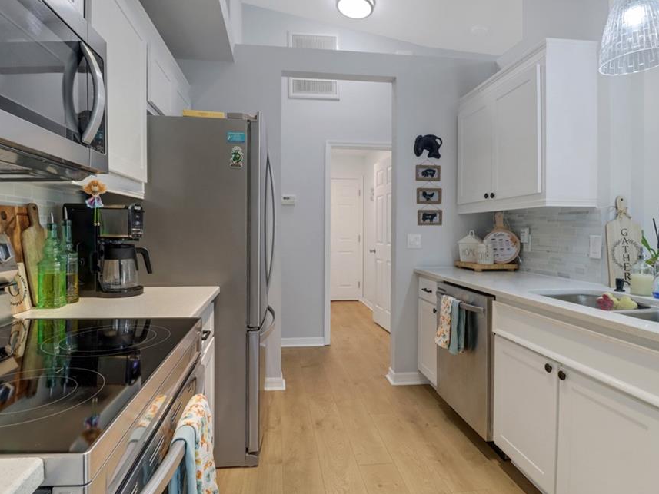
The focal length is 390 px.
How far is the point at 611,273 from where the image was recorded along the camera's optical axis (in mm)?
2032

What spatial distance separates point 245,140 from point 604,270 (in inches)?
80.4

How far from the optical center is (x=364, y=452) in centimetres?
210

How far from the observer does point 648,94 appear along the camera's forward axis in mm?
2036

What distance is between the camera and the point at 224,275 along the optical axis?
197 cm

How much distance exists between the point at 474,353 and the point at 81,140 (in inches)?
79.5

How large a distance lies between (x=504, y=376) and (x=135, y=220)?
185cm

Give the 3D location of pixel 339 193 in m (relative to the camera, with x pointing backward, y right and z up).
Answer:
(-6.54, 0.17, 0.90)

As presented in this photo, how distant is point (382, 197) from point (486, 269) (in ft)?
8.18

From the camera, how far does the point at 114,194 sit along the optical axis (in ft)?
6.26

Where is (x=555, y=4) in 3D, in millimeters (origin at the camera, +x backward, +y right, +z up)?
(-2411, 1391, 1491)

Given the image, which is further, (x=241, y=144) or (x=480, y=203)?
(x=480, y=203)

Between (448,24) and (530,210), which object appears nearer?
(530,210)

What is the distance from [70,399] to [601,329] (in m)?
1.53

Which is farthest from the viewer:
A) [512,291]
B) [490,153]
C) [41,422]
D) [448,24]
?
[448,24]

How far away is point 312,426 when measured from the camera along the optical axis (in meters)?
2.40

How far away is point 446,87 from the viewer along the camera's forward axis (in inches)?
122

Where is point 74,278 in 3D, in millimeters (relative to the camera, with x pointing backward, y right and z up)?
(-1559, -1012, -125)

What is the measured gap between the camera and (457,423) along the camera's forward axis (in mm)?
2428

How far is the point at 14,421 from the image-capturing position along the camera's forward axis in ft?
1.96

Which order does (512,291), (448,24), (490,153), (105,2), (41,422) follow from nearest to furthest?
(41,422)
(105,2)
(512,291)
(490,153)
(448,24)

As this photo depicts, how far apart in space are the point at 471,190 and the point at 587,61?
102 centimetres
